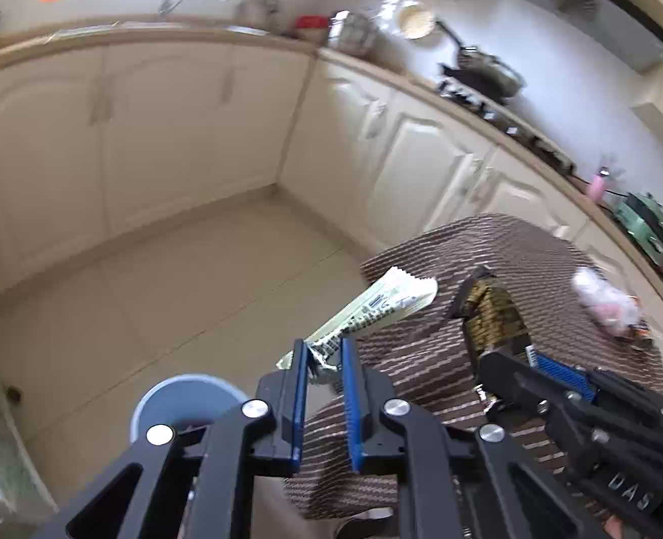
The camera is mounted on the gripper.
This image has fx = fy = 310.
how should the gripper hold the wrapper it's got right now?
Light pinch, keep it steady

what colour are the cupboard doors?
Cream / off-white

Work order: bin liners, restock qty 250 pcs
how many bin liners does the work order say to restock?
The work order says to restock 250 pcs.

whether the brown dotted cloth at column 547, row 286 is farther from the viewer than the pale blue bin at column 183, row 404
nope

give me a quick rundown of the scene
It's a kitchen with cabinets running around a corner and a gas hob with a pan on the counter. In front, black gripper jaws hold a crumpled wrapper near a round bin on the tiled floor. A patterned cloth covers the surface on the right, with more packaging around it.

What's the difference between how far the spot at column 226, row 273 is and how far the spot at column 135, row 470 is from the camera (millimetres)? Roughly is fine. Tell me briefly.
Around 1042 millimeters deeper.

